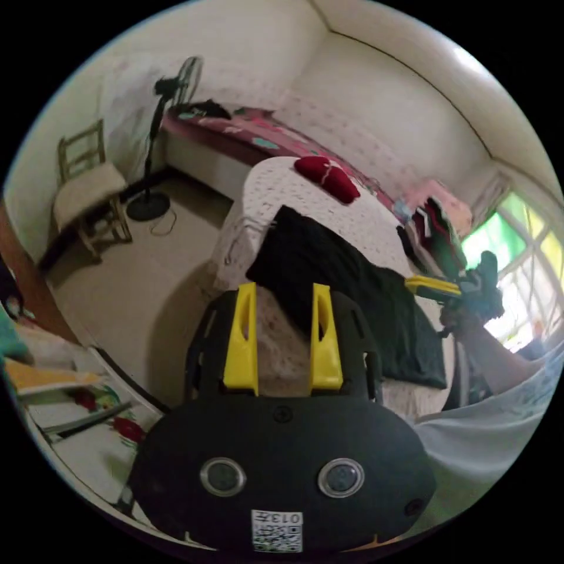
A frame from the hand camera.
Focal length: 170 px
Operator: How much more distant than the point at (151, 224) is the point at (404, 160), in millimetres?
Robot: 696 mm
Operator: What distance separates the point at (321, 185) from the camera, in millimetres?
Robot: 595 mm
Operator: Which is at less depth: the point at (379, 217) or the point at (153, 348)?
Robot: the point at (153, 348)
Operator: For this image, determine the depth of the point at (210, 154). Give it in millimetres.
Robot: 932 mm
